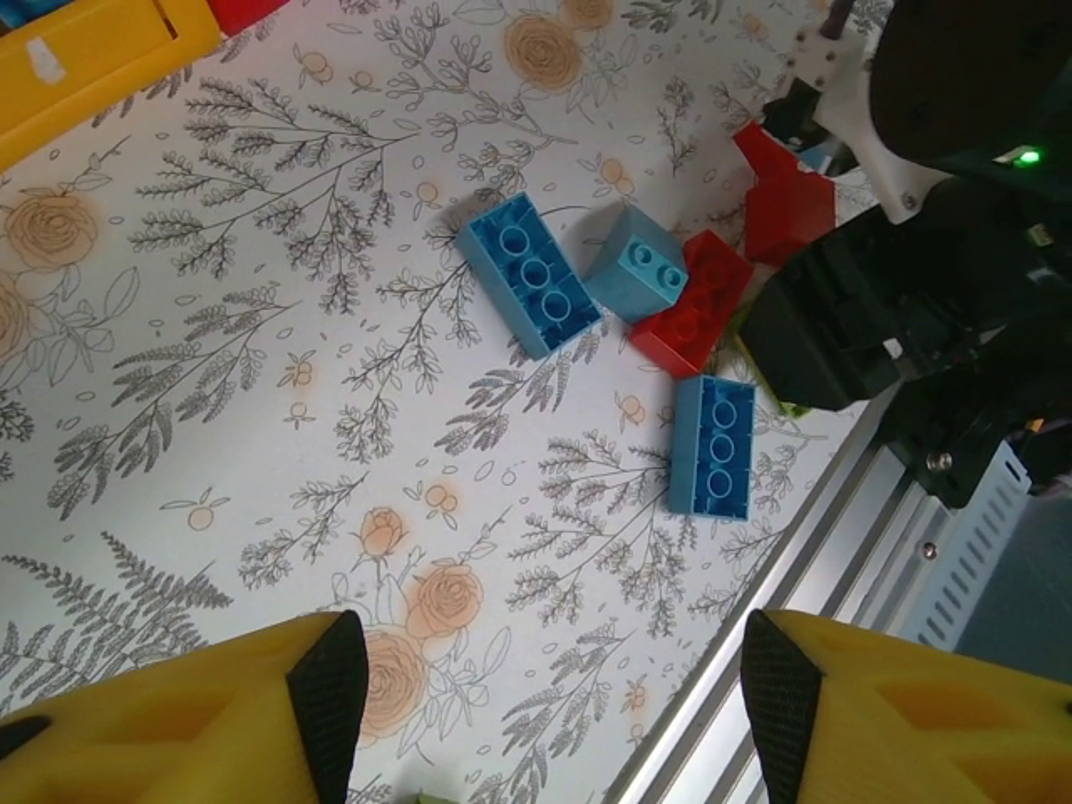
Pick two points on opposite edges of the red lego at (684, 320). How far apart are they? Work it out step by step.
Physical span ≈ 6.7 cm
Edge pixels: (658, 364), (730, 248)
Span in the image = √((730 - 658)² + (364 - 248)²) = 137 px
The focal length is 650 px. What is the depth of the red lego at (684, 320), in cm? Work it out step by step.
Distance = focal length × physical span / span in the image = 650 × 6.7 / 137 = 31.8 cm
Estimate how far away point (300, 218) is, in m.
0.262
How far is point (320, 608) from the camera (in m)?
0.248
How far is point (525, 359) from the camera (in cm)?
29.1
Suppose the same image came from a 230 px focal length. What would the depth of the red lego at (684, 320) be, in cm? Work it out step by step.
Distance = focal length × physical span / span in the image = 230 × 6.7 / 137 = 11.2 cm
